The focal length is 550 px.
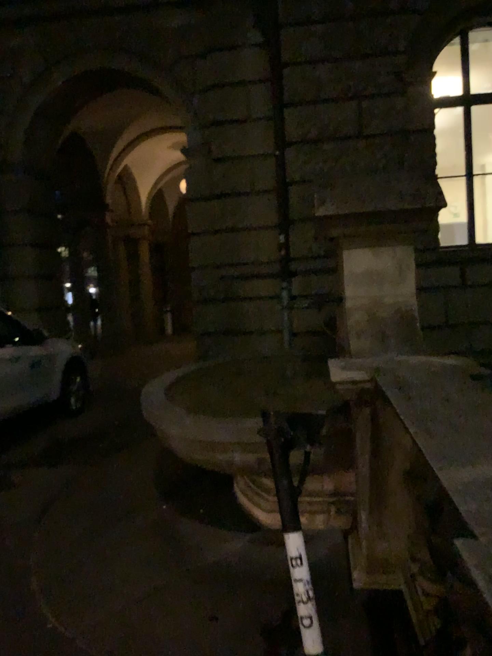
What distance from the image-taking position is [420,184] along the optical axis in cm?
329

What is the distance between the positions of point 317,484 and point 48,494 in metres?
2.11

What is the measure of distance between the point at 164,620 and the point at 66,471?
95.6 inches

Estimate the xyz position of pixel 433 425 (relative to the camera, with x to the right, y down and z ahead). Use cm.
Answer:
(53, 30, 155)

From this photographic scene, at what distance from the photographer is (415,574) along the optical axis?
88.7 inches

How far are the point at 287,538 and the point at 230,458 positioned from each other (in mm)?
1434

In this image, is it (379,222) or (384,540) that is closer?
(384,540)

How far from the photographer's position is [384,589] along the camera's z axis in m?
2.44

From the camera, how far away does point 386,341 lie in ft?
10.2

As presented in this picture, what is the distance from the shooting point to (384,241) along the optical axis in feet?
10.5

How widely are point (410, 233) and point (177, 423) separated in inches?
67.4

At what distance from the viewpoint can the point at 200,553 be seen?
3.08 m

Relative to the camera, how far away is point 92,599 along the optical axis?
267cm

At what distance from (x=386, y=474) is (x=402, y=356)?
56 cm

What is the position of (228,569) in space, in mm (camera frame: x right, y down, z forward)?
(-88, 1303, 2889)

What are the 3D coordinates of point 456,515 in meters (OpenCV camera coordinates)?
(0.70, 0.64, 1.82)

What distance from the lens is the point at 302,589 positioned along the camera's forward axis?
1374 mm

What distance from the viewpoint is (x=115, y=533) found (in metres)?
3.39

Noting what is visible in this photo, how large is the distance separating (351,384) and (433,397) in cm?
68
